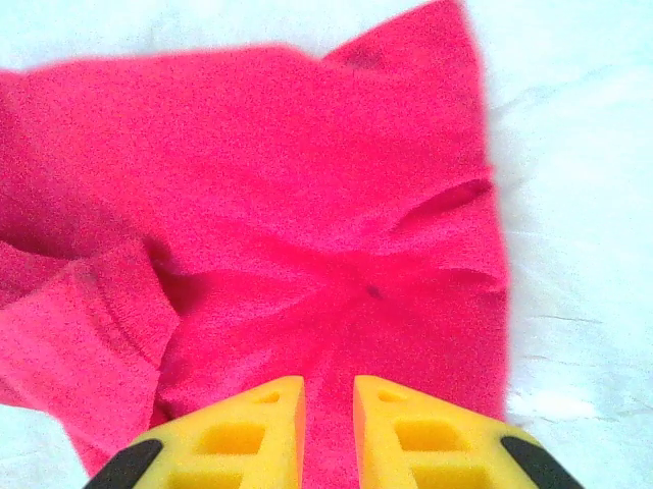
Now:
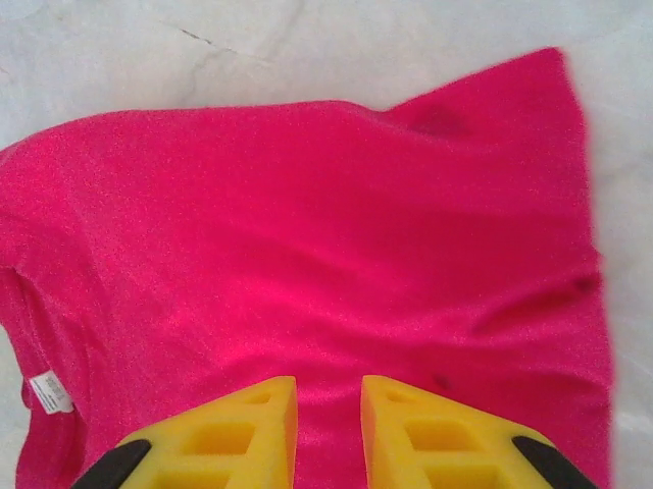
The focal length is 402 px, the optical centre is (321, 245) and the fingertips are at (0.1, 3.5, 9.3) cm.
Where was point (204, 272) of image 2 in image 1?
[162, 194]
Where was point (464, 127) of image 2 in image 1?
[382, 63]
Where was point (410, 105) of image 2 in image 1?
[339, 48]
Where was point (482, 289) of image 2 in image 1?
[396, 195]
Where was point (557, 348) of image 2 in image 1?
[460, 247]
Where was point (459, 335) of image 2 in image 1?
[382, 239]
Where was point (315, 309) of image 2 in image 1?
[263, 223]
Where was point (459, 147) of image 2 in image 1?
[378, 80]
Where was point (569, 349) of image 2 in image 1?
[470, 248]
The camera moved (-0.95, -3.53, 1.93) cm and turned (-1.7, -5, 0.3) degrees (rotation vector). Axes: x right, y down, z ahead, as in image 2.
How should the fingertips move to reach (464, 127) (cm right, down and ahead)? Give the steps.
Match in image 1: (382, 63)
Lens distortion: small
Corrected for the turn = (382, 63) rotated by (1.7, 5, -0.3) degrees = (419, 45)
Shift in y = 45 - 127 = -82 px
Pixels from centre = 45 - 245 = -200 px
Depth = (focal length × move down - pixels from centre × move ahead) / shift = (402 × (-3.53) - (-200) × 1.93) / (-82) = (-1419.06 - (-386)) / (-82) = -1033.06 / (-82) = 12.6 cm
Right of the camera = (x - centre x) × depth / focal length = (464 - 321) × 12.6 / 402 = 4.5 cm
Down from the camera = (y - centre y) × depth / focal length = (127 - 245) × 12.6 / 402 = -3.7 cm
From the fingertips = (right, down, depth) - fingertips = (4.5, -3.7, 12.6) - (0.1, 3.5, 9.3) = (4.4, -7.2, 3.3) cm
Would closing now pinch that exact spot? no
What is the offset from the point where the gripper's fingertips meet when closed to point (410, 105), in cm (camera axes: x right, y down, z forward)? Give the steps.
Match in image 1: (339, 48)
Lens distortion: small
Corrected for the turn = (339, 48) rotated by (1.7, 5, -0.3) degrees = (374, 31)
Shift in y = 31 - 105 = -74 px
Pixels from centre = 31 - 245 = -214 px
Depth = (focal length × move down - pixels from centre × move ahead) / shift = (402 × (-3.53) - (-214) × 1.93) / (-74) = (-1419.06 - (-413.02)) / (-74) = -1006.04 / (-74) = 13.6 cm
Right of the camera = (x - centre x) × depth / focal length = (410 - 321) × 13.6 / 402 = 3.0 cm
Down from the camera = (y - centre y) × depth / focal length = (105 - 245) × 13.6 / 402 = -4.7 cm
From the fingertips = (right, down, depth) - fingertips = (3.0, -4.7, 13.6) - (0.1, 3.5, 9.3) = (2.9, -8.2, 4.3) cm
Would closing now pinch that exact spot? no
